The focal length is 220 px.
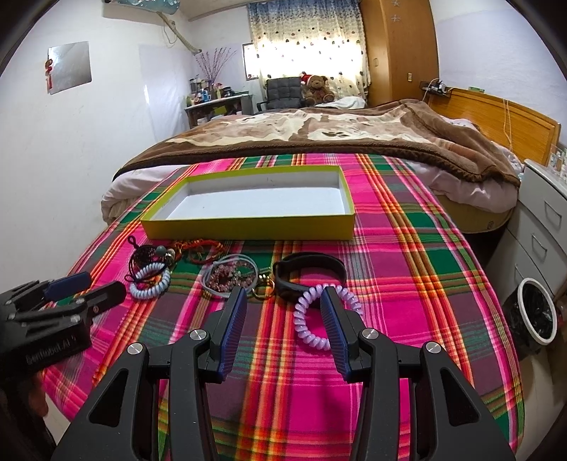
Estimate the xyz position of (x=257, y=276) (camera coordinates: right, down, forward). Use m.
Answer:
(-0.022, 0.035, 0.196)

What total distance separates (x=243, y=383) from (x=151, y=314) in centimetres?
11.6

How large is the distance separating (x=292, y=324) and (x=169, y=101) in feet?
8.314

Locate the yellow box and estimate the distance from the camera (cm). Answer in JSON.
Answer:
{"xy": [248, 227], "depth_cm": 23.8}

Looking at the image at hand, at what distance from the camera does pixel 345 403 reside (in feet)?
0.351

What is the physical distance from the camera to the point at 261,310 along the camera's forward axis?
0.177 m

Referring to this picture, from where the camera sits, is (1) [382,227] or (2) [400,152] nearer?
(1) [382,227]

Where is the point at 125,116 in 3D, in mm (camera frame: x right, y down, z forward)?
(-1294, -1010, 1252)

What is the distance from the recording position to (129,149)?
1.388 metres

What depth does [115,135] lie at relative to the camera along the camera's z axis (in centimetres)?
119.3

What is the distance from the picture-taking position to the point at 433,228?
233mm

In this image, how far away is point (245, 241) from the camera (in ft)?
0.831

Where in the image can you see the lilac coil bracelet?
(301, 317)

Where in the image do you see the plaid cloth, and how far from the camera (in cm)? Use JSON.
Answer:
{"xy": [408, 284], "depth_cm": 17.8}

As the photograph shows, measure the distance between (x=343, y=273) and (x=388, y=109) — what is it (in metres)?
1.950

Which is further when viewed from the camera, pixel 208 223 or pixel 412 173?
pixel 412 173

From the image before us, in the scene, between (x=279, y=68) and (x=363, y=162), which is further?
(x=279, y=68)

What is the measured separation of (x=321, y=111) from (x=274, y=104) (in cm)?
94.5

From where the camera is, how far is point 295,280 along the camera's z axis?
19.9 centimetres

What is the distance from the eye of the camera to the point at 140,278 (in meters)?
0.210
